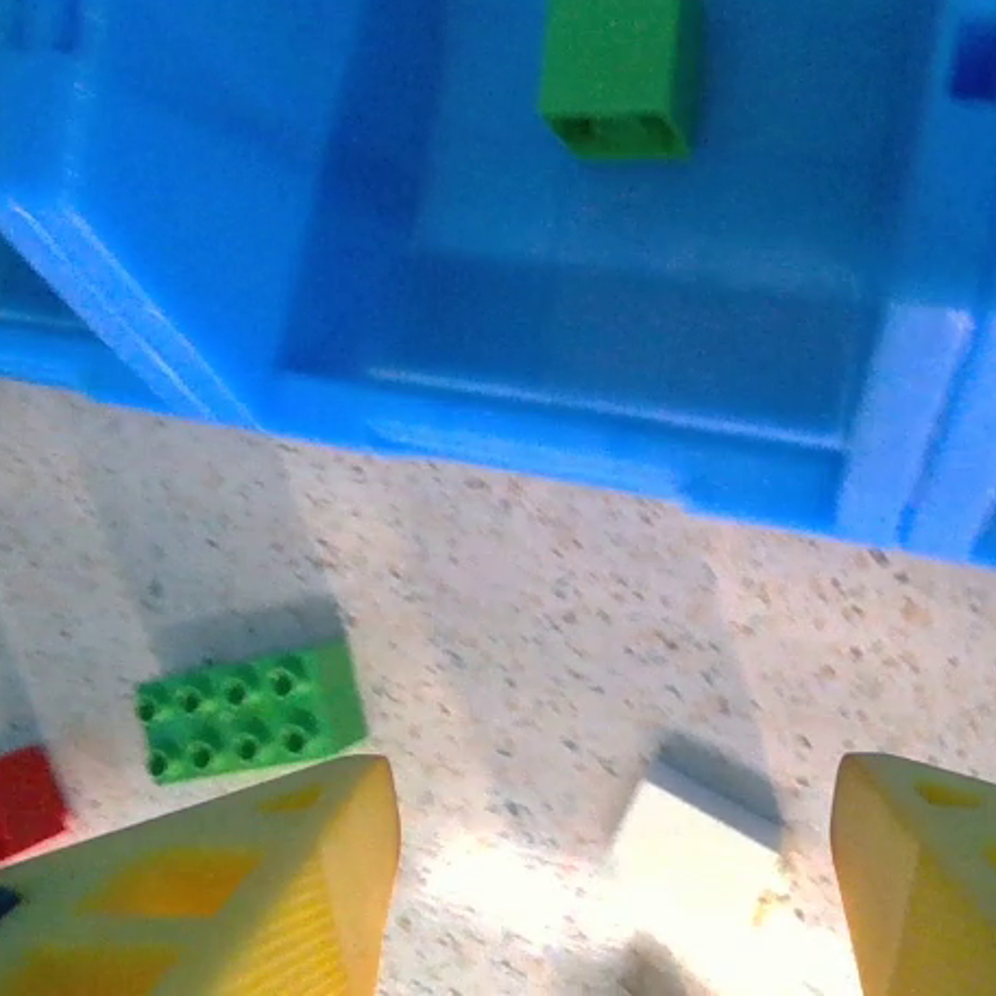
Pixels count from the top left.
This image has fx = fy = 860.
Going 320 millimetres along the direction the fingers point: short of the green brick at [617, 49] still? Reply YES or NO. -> NO
